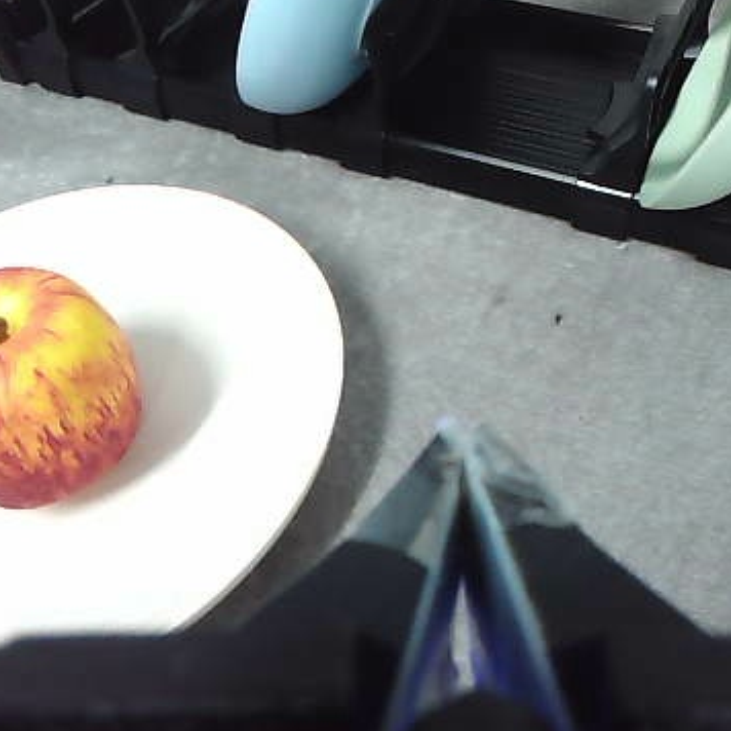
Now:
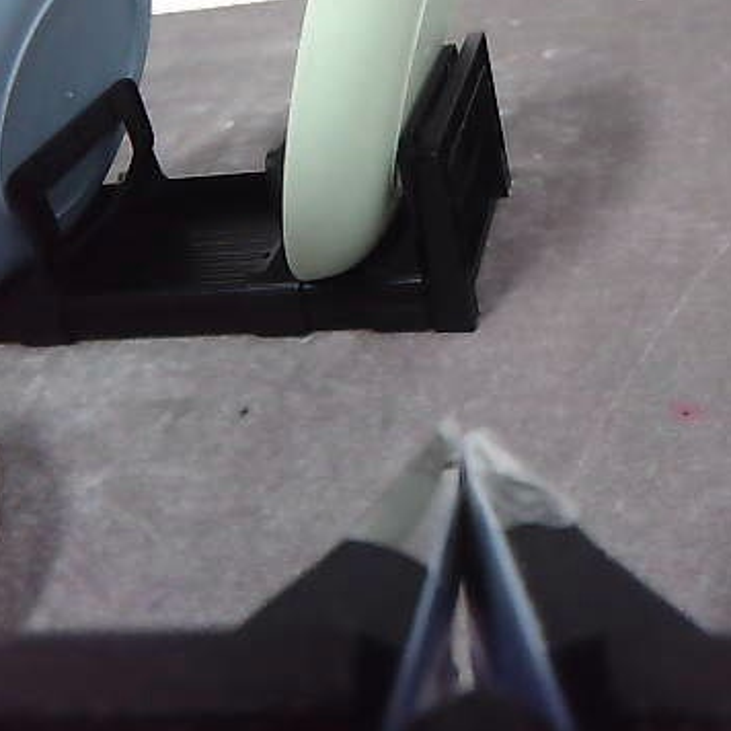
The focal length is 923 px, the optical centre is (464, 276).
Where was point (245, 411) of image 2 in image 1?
[559, 319]
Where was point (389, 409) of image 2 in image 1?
[706, 363]
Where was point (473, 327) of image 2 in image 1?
out of view
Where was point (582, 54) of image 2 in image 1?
out of view
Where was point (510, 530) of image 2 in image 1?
on the gripper
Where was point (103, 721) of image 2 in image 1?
on the gripper
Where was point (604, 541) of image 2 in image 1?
out of view
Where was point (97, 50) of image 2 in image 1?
out of view
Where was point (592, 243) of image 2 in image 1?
out of view
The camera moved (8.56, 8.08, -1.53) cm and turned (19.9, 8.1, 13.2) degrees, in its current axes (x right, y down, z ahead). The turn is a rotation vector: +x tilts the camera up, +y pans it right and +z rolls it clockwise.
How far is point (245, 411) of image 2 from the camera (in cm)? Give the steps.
Match in image 1: (559, 319)
Lens distortion: small
Without the rotation = (559, 319) rotated by (-19.9, -8.1, -13.2) degrees = (477, 646)
Disparity in y = 646 - 411 = 235 px
Pixels from centre = 646 - 276 = 370 px
Depth = (focal length × move down - pixels from centre × move ahead) / disparity = (923 × 8.08 - 370 × (-1.53)) / 235 = (7457.84 - (-566.1)) / 235 = 8023.94 / 235 = 34.1 cm
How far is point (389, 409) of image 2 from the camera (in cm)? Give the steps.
Match in image 1: (706, 363)
Lens distortion: small
Without the rotation = (706, 363) rotated by (-19.9, -8.1, -13.2) degrees = (638, 653)
Disparity in x = 638 - 389 = 249 px
Pixels from centre = 638 - 464 = 174 px
Depth = (focal length × move right - pixels from centre × move ahead) / disparity = (923 × 8.56 - 174 × (-1.53)) / 249 = (7900.88 - (-266.22)) / 249 = 8167.1 / 249 = 32.8 cm
